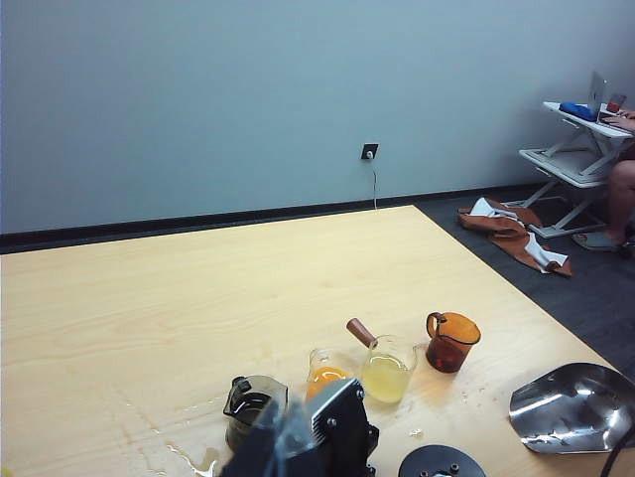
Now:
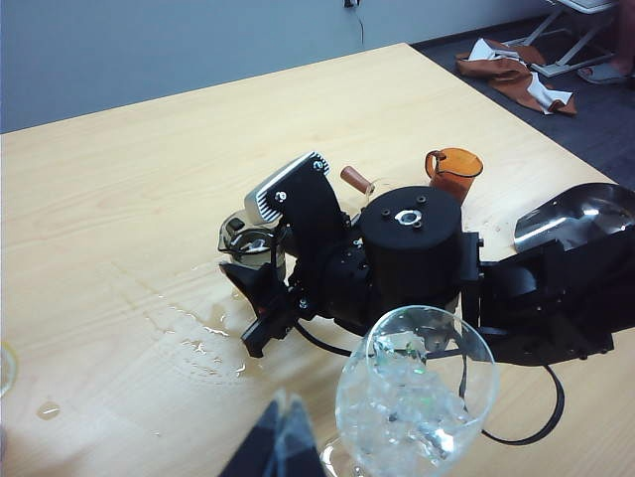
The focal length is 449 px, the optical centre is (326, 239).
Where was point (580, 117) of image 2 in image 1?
[576, 280]
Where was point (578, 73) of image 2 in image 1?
[573, 238]
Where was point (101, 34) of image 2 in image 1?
[142, 157]
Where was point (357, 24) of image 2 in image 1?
[371, 174]
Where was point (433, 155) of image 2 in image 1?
[434, 317]
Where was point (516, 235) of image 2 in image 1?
[511, 408]
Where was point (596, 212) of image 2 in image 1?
[589, 392]
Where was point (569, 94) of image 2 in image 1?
[564, 257]
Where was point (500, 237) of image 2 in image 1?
[496, 407]
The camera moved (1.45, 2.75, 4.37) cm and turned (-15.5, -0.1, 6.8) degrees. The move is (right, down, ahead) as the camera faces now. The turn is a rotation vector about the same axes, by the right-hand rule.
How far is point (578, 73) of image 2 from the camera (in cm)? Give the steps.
In image 1: (573, 238)
Lens distortion: small
With the camera's turn undone = (573, 238) rotated by (15.5, 0.1, -6.8) degrees = (576, 82)
Parallax in y = 82 - 73 = 9 px, too small to triangulate
Depth ~ 262.3 cm
